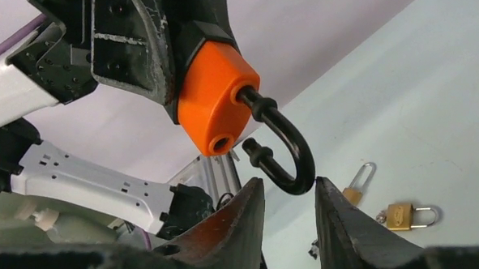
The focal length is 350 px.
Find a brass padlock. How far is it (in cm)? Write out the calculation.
Pixel: (400, 211)
Endpoints: (386, 217), (438, 217)
Size in pixels = 438 - 386 = 52 px
Real size ≈ 6.4 cm
Depth = focal length * real size / size in pixels = 350 * 6.4 / 52 = 43.1 cm
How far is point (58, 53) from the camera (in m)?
0.276
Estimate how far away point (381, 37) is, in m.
0.726
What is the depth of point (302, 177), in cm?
12.4
